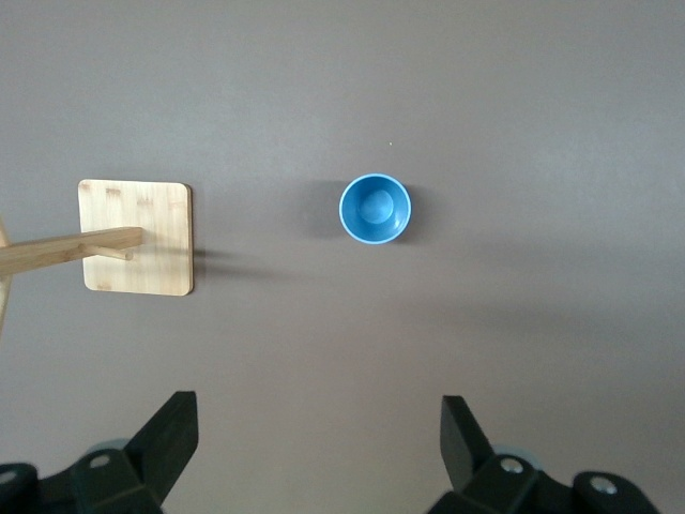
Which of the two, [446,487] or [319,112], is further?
[446,487]

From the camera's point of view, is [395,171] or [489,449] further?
[395,171]

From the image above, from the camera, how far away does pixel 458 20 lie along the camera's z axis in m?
0.518

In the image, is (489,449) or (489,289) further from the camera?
(489,289)

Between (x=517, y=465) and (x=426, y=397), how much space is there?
526mm

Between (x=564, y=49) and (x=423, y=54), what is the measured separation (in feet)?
0.576

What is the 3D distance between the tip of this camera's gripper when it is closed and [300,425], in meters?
0.503

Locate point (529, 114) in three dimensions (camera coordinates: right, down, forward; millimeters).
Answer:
(236, -190, 531)

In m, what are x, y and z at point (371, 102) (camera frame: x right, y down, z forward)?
(0.034, -0.208, 0.542)

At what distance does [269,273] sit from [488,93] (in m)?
0.379

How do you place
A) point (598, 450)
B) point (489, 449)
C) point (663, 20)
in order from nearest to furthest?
point (489, 449) → point (663, 20) → point (598, 450)

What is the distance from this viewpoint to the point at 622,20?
505mm

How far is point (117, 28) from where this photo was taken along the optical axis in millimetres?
548

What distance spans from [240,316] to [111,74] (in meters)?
0.375

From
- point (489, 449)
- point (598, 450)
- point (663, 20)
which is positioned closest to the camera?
point (489, 449)

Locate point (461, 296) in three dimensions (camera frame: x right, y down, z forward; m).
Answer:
(0.161, 0.048, 0.577)

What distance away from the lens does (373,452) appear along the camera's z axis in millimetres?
627

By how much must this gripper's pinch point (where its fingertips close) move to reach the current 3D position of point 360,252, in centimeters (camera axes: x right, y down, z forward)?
(3.0, -7.5, 41.2)

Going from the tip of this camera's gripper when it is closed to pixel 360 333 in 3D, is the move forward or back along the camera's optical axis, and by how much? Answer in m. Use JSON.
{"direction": "forward", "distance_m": 0.432}

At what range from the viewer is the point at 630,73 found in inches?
20.25

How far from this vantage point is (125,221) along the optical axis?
584 millimetres

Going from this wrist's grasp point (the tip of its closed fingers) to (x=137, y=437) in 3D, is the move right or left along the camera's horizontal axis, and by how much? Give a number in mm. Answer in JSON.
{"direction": "left", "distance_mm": 50}

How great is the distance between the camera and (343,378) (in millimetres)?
610

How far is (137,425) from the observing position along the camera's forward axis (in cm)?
64.7

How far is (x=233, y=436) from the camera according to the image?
2.097ft

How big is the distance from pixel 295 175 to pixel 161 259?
22.8 cm

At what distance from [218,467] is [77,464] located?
0.622 meters
